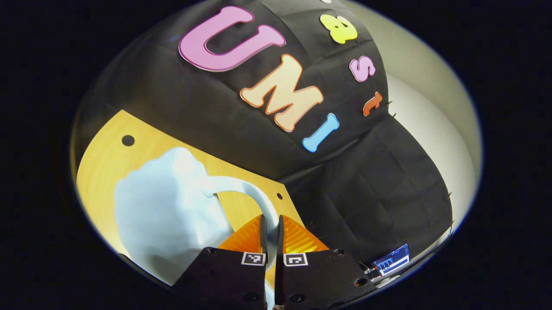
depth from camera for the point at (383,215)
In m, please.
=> Around 0.806 m
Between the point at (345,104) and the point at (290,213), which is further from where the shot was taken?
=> The point at (290,213)
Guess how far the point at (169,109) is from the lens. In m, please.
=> Around 0.387 m
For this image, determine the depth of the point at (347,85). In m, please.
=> Around 0.575 m
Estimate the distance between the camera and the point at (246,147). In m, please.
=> Around 0.674 m
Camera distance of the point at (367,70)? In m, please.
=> Around 0.516 m
